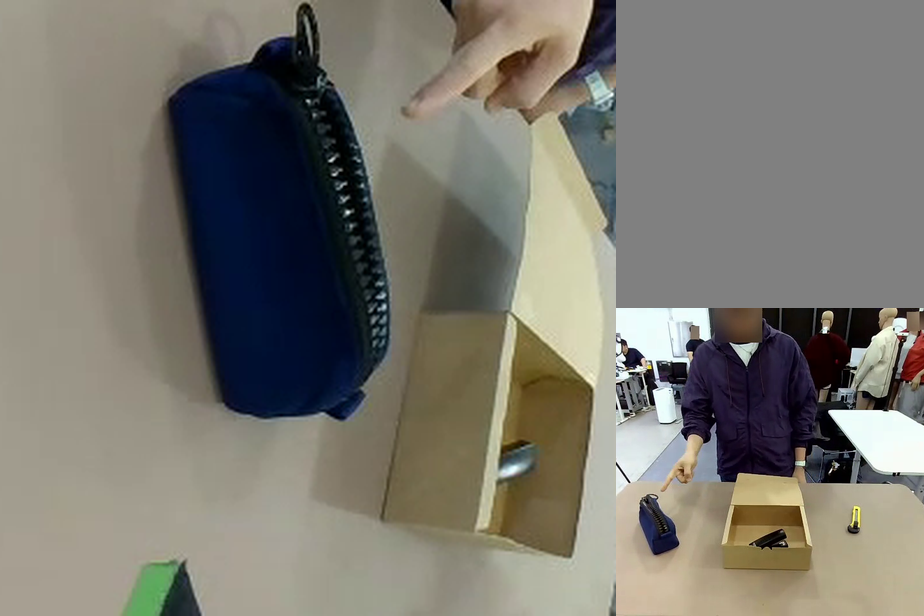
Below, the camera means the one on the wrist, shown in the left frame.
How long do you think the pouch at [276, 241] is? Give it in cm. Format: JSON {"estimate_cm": 20.4}
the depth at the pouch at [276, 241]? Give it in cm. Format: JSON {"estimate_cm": 46.2}
